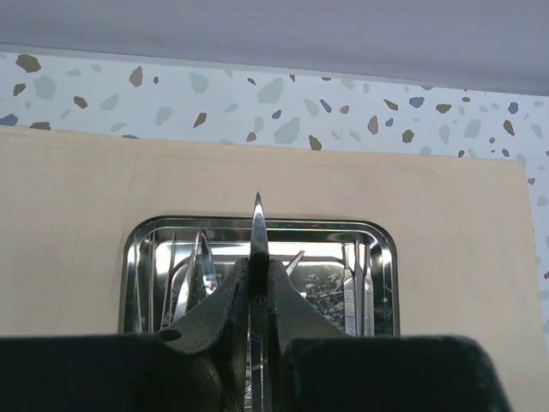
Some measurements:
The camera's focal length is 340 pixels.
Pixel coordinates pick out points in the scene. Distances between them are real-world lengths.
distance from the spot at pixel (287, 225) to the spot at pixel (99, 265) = 168 mm
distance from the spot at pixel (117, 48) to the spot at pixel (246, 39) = 124 mm
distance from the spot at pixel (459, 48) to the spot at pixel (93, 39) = 354 mm
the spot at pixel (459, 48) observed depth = 328 mm
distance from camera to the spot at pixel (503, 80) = 379 mm
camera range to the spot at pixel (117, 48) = 317 mm
